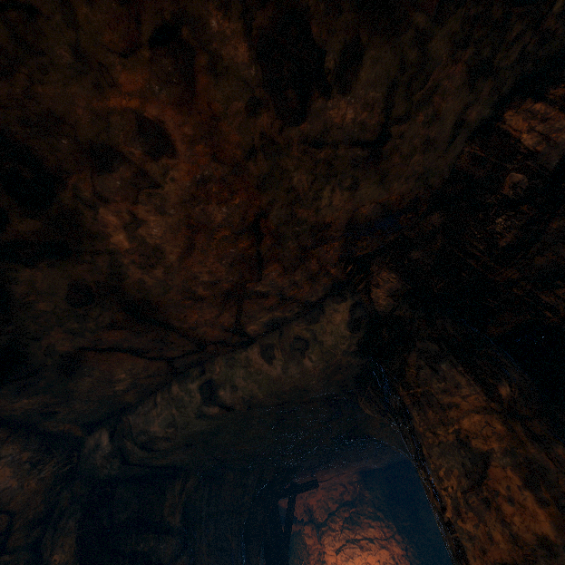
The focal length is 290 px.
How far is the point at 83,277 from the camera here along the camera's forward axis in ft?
10.5

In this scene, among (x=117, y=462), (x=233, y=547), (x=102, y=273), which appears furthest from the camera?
(x=233, y=547)

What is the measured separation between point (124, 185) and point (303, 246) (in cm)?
195

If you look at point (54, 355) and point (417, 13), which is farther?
point (54, 355)

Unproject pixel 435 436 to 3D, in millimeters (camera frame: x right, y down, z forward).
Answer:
(1582, 1592, 2989)

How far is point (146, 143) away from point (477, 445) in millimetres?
3953

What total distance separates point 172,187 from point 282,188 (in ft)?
3.46

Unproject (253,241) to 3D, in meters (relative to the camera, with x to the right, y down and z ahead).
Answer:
(-0.34, -0.47, 3.35)

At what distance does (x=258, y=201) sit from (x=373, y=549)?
1264cm

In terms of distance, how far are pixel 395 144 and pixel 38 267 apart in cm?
378

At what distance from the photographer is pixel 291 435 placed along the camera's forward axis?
605cm

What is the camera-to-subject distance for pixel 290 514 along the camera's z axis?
784cm

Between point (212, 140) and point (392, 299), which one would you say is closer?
point (212, 140)

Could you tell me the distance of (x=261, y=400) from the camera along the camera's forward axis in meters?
4.68

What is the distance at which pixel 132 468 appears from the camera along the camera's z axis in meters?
5.16

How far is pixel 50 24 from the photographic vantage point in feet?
5.88

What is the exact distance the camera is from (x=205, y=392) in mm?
4733

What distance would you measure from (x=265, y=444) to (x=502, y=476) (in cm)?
452

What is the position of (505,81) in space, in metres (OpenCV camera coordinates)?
(2.07, -1.87, 2.69)

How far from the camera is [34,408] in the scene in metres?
4.38

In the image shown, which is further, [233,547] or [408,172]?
[233,547]

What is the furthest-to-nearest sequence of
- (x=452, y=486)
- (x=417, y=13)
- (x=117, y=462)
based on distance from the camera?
(x=117, y=462)
(x=452, y=486)
(x=417, y=13)

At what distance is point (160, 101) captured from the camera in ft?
7.34
